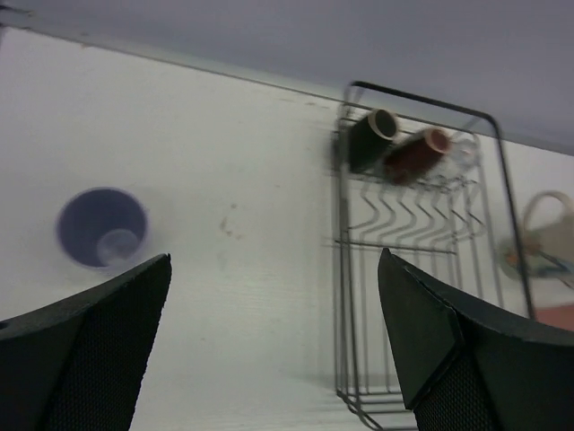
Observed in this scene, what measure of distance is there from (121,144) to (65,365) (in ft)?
1.366

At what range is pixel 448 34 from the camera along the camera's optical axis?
49.1 centimetres

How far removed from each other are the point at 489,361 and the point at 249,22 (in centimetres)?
52.0

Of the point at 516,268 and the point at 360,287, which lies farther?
the point at 516,268

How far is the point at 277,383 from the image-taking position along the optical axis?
42.2 centimetres

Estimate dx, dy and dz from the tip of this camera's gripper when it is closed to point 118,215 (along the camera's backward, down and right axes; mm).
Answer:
(-228, -27, -180)

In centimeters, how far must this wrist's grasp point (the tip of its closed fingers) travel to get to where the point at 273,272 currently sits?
31.5

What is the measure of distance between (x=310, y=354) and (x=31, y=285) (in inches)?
12.91

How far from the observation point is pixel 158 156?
1.489 ft

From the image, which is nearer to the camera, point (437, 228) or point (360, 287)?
point (360, 287)

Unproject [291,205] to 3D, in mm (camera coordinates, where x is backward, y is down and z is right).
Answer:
(-494, -18, -2)

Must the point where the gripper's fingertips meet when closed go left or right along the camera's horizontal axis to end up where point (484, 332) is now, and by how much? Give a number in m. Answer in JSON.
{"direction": "right", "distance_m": 0.044}

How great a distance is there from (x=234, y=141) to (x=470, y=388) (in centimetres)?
46.4

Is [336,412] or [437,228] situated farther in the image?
[437,228]

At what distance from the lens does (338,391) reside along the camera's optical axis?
44.2 cm

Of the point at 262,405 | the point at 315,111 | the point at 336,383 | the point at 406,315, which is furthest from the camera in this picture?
the point at 315,111

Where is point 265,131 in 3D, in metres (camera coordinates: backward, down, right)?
(-0.514, -0.127, -0.041)

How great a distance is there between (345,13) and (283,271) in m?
0.353

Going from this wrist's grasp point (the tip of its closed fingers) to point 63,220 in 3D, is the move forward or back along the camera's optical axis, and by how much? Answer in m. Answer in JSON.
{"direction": "forward", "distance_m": 0.158}

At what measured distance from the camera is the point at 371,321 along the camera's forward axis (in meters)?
0.482

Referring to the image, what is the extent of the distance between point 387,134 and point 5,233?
1.519 feet

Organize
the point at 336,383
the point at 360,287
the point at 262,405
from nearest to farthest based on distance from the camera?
the point at 262,405, the point at 336,383, the point at 360,287

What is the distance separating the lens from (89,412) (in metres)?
0.092

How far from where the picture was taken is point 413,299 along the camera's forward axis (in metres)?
0.101

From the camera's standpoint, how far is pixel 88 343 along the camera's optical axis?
9.2cm

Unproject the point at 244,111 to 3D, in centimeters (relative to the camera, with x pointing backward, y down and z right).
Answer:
(-51.3, -15.6, -7.1)

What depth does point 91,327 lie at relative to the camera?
9.4 cm
